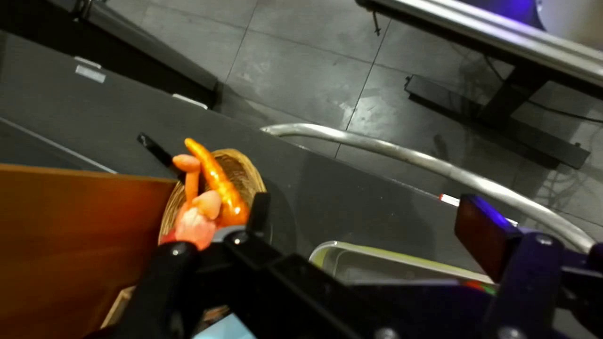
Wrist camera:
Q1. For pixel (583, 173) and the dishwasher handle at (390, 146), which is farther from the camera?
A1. pixel (583, 173)

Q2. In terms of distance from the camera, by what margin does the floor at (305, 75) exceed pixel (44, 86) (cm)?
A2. 63.9 cm

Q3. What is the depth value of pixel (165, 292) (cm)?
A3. 8.9 cm

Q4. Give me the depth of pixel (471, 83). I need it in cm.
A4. 114.5 cm

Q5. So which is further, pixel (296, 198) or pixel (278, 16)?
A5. pixel (278, 16)

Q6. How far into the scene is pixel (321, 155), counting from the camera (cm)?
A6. 48.7 cm

